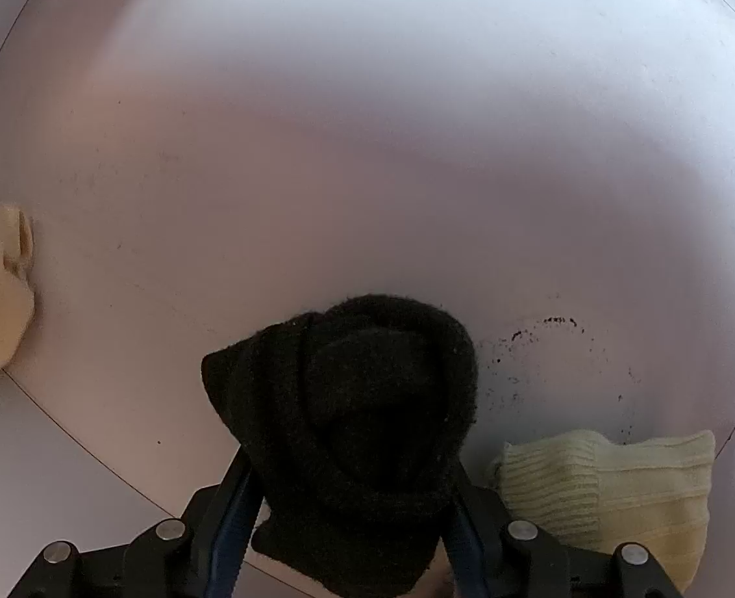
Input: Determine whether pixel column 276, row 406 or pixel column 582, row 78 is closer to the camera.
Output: pixel column 276, row 406
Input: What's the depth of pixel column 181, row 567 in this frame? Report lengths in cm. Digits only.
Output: 5.7
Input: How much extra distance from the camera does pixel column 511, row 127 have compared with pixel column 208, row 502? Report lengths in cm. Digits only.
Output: 4.4
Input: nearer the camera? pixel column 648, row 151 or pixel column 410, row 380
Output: pixel column 410, row 380
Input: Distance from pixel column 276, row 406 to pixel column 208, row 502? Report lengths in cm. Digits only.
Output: 2.8
